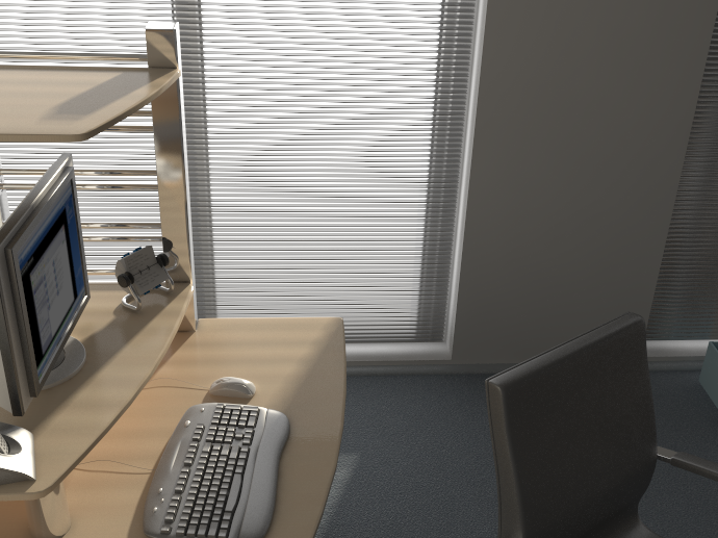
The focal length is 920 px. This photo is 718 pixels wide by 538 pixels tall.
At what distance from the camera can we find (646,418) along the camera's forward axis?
2.15 metres

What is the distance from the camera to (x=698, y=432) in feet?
11.3

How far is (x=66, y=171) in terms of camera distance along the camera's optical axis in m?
2.12

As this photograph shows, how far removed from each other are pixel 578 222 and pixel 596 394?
1552 mm

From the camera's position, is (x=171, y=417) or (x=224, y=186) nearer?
(x=171, y=417)

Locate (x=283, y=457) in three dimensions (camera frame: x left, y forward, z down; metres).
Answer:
(0.17, 2.12, 0.44)

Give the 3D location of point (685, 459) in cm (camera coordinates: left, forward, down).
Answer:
(-78, 215, 45)

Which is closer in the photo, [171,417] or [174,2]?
[171,417]

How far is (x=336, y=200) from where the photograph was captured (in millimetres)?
3449

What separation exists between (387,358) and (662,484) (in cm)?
117

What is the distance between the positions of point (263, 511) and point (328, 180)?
1692 millimetres

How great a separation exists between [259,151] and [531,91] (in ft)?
3.24

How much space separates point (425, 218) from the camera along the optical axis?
11.6 ft

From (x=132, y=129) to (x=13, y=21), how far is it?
40.9 inches

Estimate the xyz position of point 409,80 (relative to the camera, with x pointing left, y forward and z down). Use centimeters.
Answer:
(-18, 325, -66)

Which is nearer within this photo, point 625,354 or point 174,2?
point 625,354

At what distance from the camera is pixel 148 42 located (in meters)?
2.22

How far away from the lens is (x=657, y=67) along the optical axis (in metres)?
3.23

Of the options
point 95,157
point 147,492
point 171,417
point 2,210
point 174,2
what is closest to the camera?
point 147,492

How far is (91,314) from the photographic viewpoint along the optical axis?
7.71 feet

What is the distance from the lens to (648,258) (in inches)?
141

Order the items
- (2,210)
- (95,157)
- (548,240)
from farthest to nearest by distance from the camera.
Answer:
(548,240) → (95,157) → (2,210)

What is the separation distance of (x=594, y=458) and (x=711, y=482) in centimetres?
139
